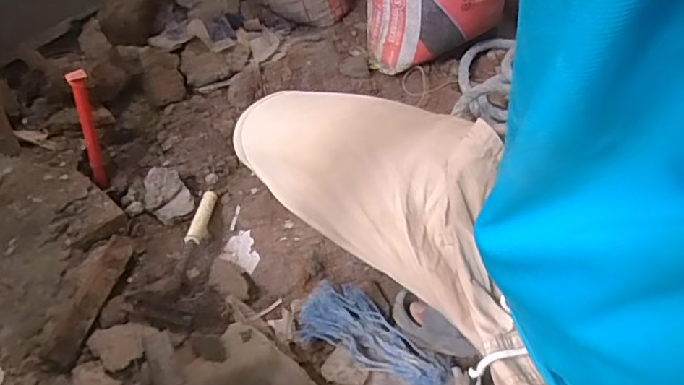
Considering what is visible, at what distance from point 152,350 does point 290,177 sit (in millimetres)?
364

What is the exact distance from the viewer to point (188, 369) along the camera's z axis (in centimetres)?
79.1

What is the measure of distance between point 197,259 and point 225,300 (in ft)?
0.40

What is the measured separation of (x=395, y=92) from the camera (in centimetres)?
122.0

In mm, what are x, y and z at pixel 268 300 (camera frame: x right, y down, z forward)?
(-122, 178, 923)

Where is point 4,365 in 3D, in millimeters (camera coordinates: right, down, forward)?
(-478, 246, 796)

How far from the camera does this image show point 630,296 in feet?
0.80

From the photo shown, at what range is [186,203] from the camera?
1.03m

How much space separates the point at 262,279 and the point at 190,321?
146mm

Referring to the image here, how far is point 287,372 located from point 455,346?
24.6 cm

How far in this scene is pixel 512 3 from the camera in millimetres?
1277

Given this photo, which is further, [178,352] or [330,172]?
[178,352]

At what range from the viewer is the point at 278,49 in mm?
1207

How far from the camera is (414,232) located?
59.3 cm

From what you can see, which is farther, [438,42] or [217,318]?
[438,42]

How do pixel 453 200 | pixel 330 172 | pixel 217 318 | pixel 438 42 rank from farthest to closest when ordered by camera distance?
1. pixel 438 42
2. pixel 217 318
3. pixel 330 172
4. pixel 453 200

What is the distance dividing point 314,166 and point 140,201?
0.54 metres

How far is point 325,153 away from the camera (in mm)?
643

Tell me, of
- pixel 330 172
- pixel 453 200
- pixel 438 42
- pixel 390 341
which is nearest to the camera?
pixel 453 200

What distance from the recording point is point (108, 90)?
1113 mm

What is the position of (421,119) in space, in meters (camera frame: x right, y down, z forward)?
(0.093, -0.086, 0.644)

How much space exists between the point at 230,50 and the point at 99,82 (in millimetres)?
268
